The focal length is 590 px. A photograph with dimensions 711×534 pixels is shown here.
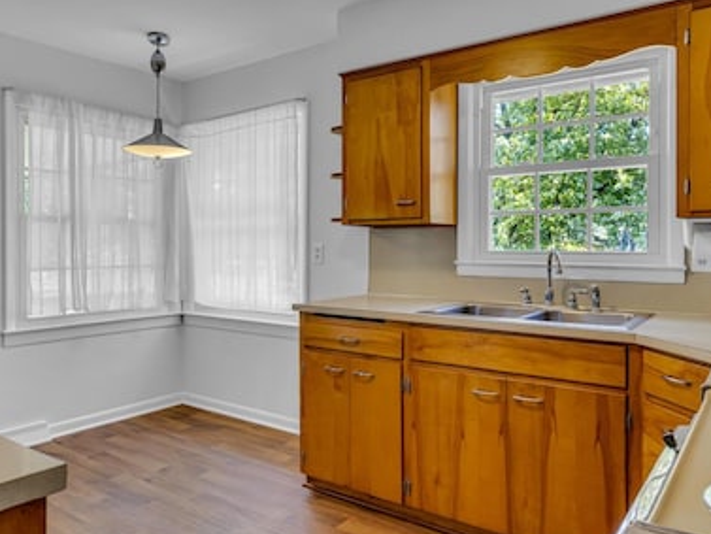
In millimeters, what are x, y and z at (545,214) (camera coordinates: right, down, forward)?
(950, -264, 2940)

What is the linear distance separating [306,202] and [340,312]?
1249 mm

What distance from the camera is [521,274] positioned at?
2.90 metres

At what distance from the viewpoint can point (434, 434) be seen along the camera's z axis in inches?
98.5

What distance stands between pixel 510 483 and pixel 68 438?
9.38 ft

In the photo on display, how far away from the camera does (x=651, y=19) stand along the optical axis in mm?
2308

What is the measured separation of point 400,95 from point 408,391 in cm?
145

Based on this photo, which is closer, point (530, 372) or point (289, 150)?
point (530, 372)

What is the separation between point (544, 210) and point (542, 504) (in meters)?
1.41

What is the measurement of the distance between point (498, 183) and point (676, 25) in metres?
1.07

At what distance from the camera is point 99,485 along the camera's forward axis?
301 centimetres

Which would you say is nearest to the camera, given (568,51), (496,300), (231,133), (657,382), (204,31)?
(657,382)

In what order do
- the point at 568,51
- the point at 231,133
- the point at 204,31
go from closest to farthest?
the point at 568,51 < the point at 204,31 < the point at 231,133

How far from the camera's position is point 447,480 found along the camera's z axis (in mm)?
2462

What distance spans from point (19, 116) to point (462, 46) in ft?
8.72

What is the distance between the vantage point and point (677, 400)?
1859mm

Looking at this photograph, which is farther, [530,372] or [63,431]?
[63,431]

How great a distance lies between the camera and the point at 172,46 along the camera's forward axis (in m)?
3.76

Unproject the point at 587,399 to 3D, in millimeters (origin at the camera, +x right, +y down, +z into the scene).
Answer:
(837, 477, 2130)

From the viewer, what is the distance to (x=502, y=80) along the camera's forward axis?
9.31 ft

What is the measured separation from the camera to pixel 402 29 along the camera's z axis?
2.97 metres

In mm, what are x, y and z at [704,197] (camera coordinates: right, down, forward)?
(1291, -259, 2187)
